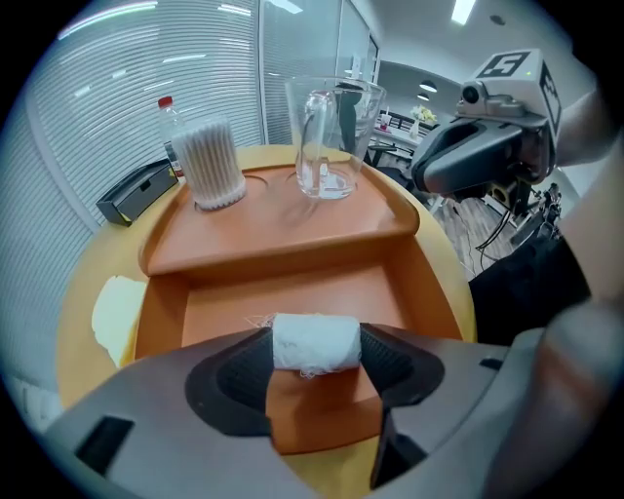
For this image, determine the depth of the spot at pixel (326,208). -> 12.9 centimeters
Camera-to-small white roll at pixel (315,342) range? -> 8.3 centimeters
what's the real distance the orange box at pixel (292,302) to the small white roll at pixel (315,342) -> 5.9 centimeters
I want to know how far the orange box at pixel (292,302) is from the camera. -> 13.7 centimeters
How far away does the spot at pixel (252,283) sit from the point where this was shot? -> 14.4 centimeters
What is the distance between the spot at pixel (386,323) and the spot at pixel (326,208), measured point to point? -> 12.5 centimeters
